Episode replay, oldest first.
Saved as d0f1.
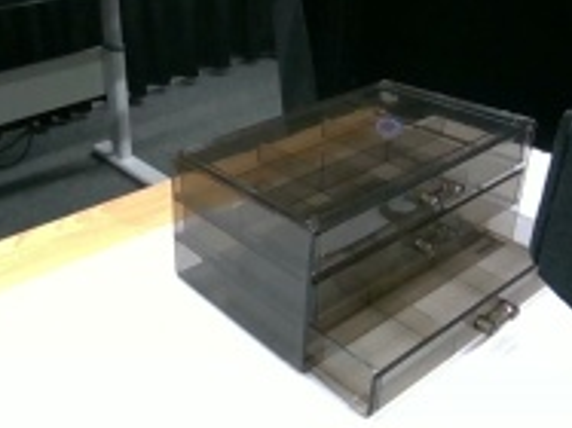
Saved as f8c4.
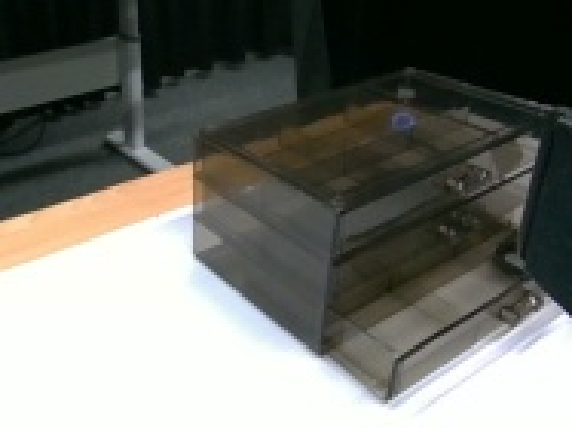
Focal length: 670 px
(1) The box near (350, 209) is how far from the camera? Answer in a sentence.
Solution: It's 37.1 cm away.
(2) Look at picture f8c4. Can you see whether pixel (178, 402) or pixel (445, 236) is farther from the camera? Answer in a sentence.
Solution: Pixel (445, 236) is further.
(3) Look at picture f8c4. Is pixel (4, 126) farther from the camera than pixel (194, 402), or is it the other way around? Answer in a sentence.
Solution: It would be pixel (4, 126).
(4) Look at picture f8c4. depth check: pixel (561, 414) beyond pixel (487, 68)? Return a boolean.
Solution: false
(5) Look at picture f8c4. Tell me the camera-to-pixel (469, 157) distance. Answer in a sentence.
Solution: It's about 43.3 cm away.
